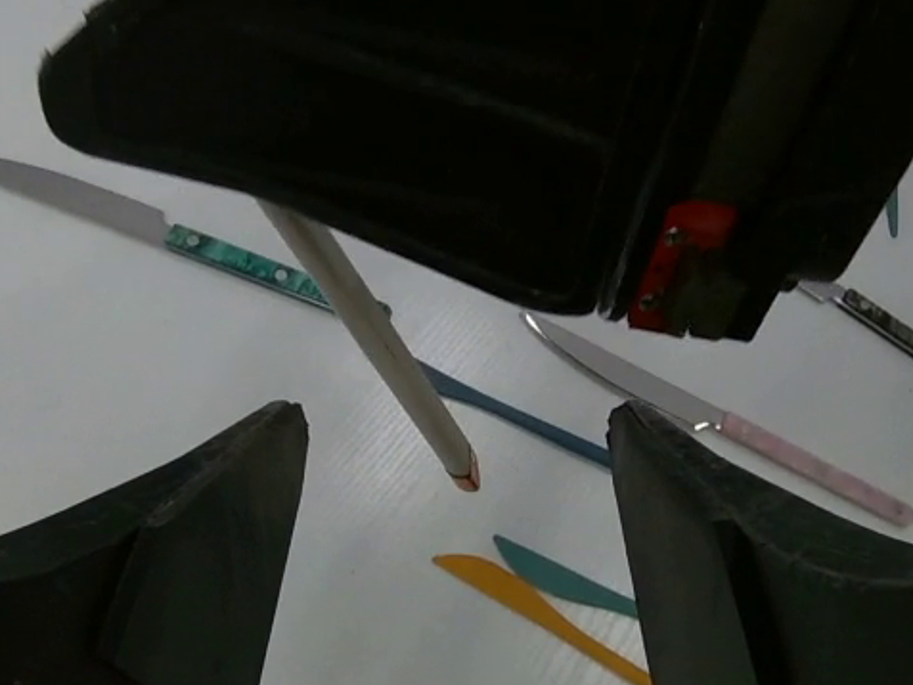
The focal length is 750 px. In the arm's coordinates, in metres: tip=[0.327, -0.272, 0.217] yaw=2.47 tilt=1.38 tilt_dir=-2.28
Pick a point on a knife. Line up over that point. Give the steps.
Knife: pixel (695, 414)
Where the gripper would land: (456, 411)
Offset right in the picture ≈ 0.158 m
Offset up in the picture ≈ 0.087 m
Picture right, in the arm's axes = (cos(yaw), sin(yaw)) = (cos(2.47), sin(2.47)) = (-0.783, 0.622)
Picture up, in the arm's axes = (-sin(yaw), cos(yaw)) = (-0.622, -0.783)
Move = offset right × picture right + offset up × picture up = 0.158 × (-0.783, 0.622) + 0.087 × (-0.622, -0.783) = (-0.178, 0.030) m
New position = tip + move = (0.327, -0.272) + (-0.178, 0.030) = (0.149, -0.242) m
Distance to move = √((-0.178)² + 0.030²) = 0.181 m
Already lined up (within 0.02 m)? 0.181 ≥ 0.02, so no
